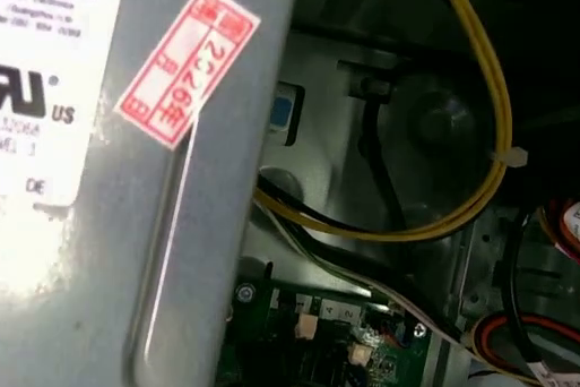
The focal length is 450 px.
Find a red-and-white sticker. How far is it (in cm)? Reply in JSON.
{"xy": [190, 63], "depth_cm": 4.2}
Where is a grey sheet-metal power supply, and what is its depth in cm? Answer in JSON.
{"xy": [190, 280], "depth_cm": 4.2}
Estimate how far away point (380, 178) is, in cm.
19.5
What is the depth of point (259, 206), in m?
0.18
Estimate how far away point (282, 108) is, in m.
0.20
